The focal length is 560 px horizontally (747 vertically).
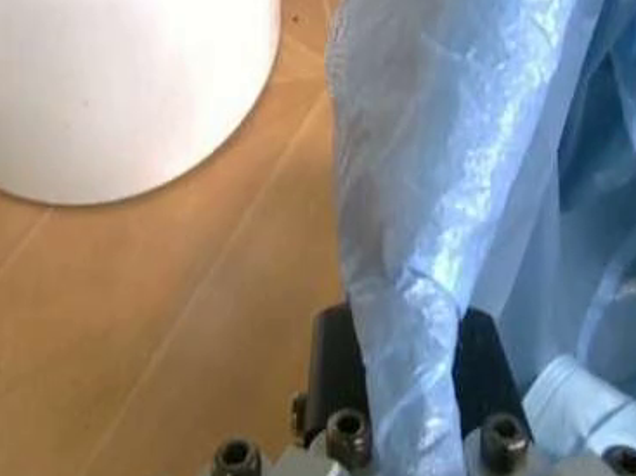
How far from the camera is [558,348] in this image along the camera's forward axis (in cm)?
23.5

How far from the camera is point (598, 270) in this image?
8.96 inches

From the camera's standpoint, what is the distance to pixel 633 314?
0.755 ft

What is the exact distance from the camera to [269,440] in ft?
1.381

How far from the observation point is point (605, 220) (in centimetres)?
21.7
